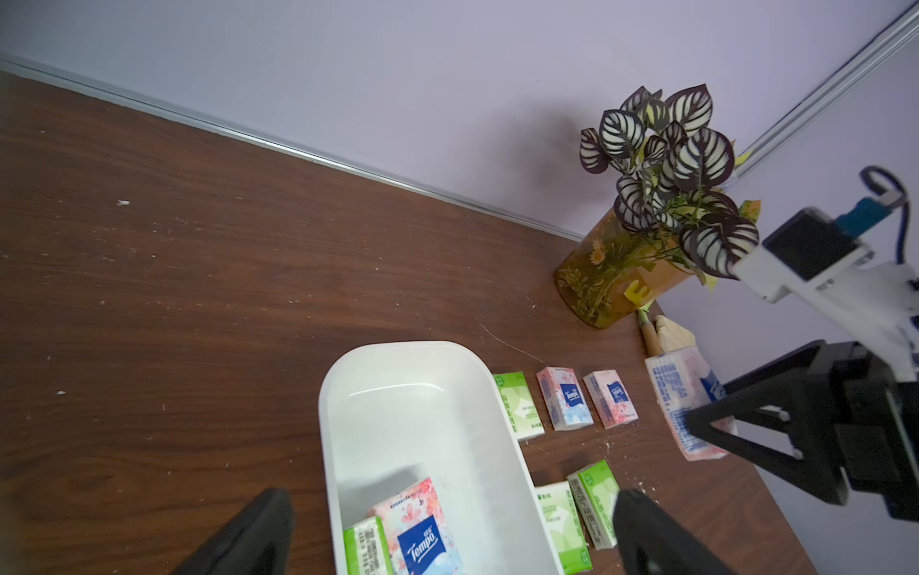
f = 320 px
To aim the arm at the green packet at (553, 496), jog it 10 cm to the right and 22 cm down.
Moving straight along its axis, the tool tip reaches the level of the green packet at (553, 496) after 15 cm.
